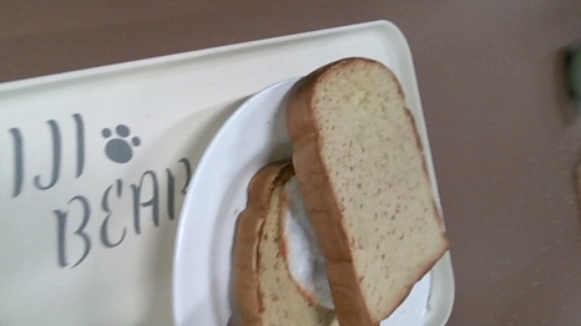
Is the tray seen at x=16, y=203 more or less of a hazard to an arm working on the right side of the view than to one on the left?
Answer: less
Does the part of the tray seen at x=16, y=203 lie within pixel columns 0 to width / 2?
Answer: yes
